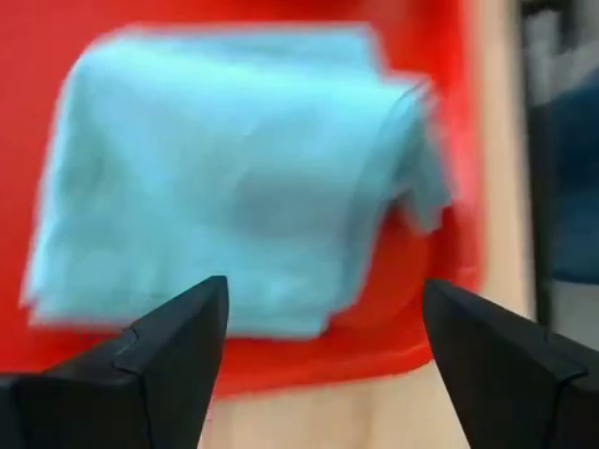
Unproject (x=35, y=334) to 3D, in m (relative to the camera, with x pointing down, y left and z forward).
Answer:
(0.037, 0.089, 0.133)

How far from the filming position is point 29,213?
0.445ft

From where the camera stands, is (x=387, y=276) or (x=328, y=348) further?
(x=387, y=276)

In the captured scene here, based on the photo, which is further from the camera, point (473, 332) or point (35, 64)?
point (35, 64)

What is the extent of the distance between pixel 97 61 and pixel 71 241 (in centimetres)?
6.4

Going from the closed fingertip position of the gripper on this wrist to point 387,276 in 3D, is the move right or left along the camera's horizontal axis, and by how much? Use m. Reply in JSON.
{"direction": "right", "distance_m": 0.036}

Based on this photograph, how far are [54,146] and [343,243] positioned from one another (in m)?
0.112

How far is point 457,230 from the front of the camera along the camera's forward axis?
21.7 centimetres

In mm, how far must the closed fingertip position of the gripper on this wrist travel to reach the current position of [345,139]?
65

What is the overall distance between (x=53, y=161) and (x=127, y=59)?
4.5cm

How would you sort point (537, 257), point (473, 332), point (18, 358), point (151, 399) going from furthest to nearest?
point (537, 257), point (18, 358), point (473, 332), point (151, 399)

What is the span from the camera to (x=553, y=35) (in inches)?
11.10

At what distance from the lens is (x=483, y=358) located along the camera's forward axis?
7.8 cm

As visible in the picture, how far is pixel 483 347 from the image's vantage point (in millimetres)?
79

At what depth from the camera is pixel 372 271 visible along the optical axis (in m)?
0.203

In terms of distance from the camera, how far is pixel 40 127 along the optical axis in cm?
14.1

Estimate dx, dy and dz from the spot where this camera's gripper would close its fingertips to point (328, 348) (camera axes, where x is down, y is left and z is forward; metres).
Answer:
(0.037, -0.005, 0.074)

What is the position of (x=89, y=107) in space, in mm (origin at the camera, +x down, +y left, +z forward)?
(-42, 75, 143)

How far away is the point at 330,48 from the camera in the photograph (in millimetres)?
191

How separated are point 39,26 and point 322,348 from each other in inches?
6.67

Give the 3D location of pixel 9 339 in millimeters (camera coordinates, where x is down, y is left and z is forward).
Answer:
(38, 95, 130)

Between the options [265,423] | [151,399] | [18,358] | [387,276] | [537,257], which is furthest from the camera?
[537,257]

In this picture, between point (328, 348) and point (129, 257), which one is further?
point (328, 348)

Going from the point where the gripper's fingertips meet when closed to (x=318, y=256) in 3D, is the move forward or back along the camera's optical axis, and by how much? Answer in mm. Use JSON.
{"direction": "forward", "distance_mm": 55}

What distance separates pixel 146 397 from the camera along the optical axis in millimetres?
60

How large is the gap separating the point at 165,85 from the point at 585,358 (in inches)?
5.61

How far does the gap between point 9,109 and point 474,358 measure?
0.526ft
